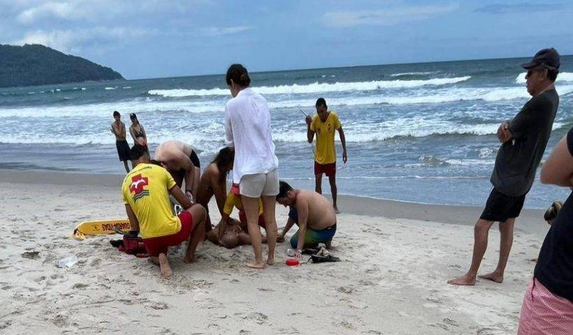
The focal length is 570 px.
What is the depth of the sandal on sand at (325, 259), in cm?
509.4
